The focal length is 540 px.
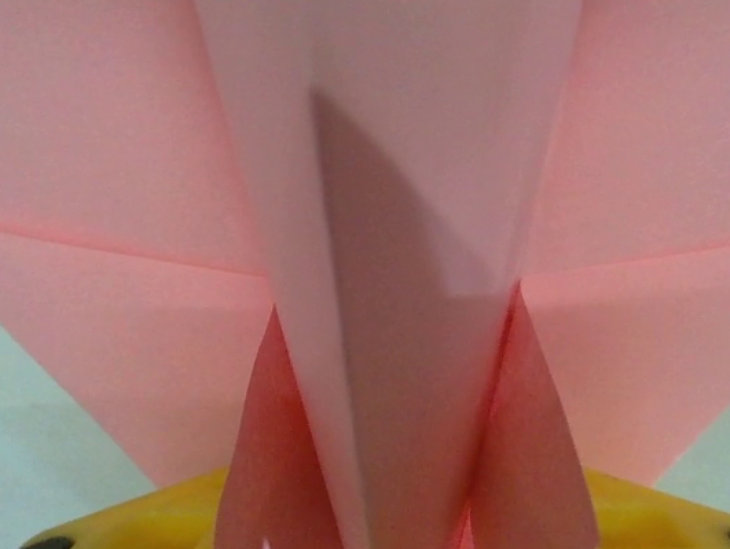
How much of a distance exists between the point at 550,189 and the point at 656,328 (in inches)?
1.17

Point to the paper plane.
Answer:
(403, 223)

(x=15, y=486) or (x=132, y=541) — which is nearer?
(x=132, y=541)

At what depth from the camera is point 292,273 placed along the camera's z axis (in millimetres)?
78

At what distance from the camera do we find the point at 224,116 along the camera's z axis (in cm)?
7.9

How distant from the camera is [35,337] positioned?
93 mm

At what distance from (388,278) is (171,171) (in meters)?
0.038

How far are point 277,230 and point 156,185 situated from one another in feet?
0.074

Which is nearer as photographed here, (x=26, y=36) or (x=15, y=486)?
(x=26, y=36)

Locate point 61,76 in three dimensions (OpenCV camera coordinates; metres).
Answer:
(-0.044, -0.029, 0.080)

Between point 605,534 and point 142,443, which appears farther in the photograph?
point 142,443

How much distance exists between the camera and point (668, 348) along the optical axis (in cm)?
8.6

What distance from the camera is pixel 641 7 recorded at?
0.071 metres

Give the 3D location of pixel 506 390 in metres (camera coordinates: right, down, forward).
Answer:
(0.023, 0.019, 0.086)

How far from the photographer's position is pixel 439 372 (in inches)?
3.16

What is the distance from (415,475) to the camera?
3.37 inches

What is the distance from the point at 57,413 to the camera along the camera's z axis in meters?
0.096

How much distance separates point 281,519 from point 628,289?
6.5cm
